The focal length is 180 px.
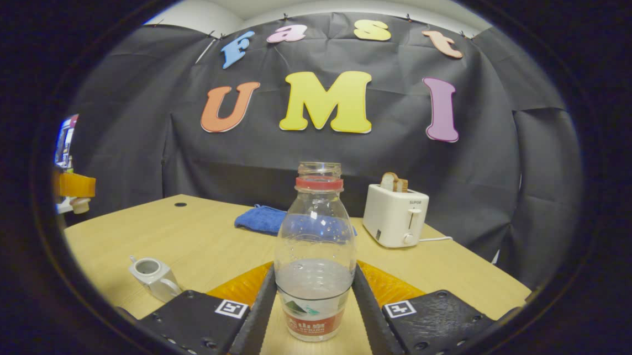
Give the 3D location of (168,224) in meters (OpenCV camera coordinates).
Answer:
(-0.483, 0.167, 0.407)

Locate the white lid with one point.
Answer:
(79, 205)

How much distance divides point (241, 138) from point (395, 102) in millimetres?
669

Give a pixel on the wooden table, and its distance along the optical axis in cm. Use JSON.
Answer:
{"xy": [210, 240], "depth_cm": 37.6}

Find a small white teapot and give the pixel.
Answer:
[152, 276]

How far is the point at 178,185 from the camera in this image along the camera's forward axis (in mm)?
831

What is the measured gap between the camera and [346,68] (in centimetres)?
62.2

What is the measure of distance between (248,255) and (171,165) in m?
0.960

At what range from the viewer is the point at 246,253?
0.342 meters

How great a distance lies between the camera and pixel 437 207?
0.579m

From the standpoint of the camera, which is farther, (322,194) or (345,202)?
(345,202)

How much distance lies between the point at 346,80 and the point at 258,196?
26.31 inches

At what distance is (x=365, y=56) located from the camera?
0.602 metres

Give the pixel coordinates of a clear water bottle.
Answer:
(315, 240)

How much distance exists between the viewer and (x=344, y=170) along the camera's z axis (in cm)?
65.1

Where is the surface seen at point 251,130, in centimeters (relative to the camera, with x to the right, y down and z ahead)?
(-28.3, -23.9, 72.1)

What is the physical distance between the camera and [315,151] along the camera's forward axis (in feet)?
2.188

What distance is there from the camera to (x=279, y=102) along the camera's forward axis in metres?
0.693

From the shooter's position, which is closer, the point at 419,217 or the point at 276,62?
the point at 419,217

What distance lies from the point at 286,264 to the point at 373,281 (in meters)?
0.062

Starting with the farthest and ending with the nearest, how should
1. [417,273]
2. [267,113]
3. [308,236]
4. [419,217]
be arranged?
1. [267,113]
2. [419,217]
3. [417,273]
4. [308,236]
